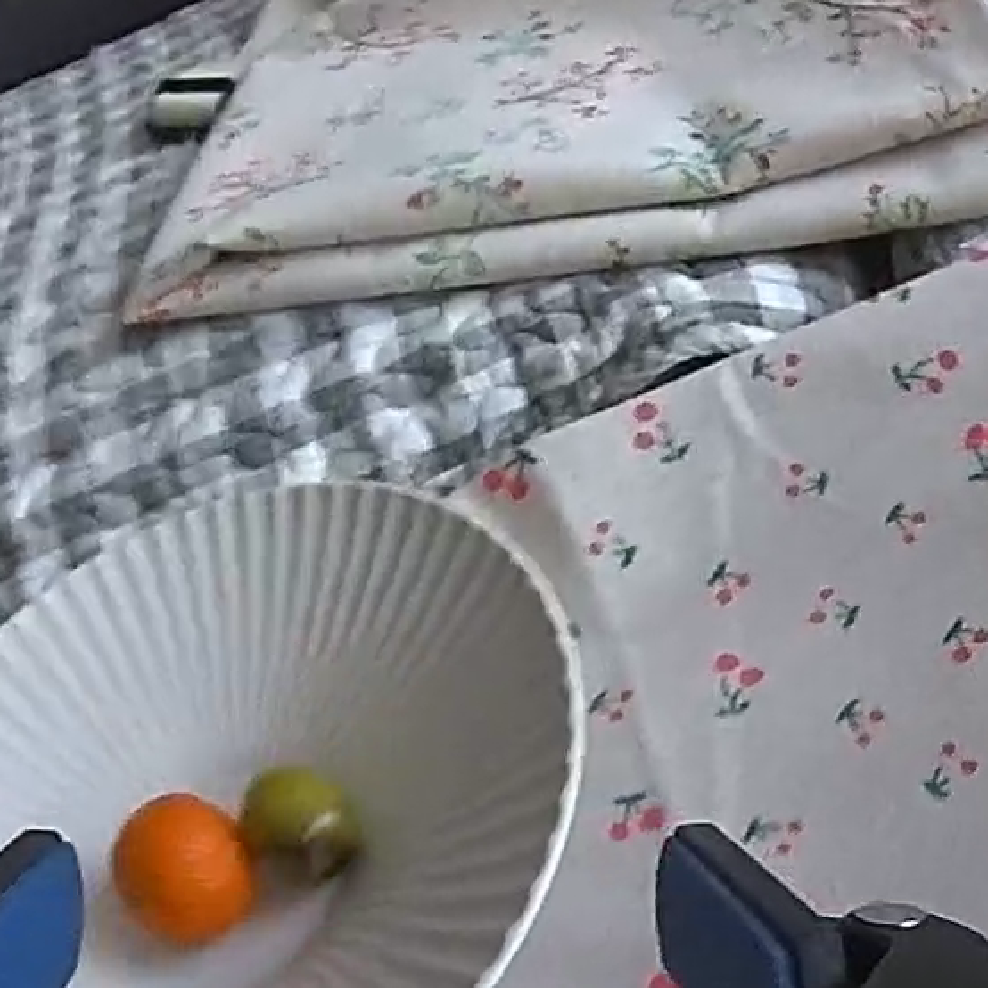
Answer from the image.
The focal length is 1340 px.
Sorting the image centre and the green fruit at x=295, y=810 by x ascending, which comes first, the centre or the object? The object.
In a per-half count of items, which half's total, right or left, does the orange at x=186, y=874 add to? Left.
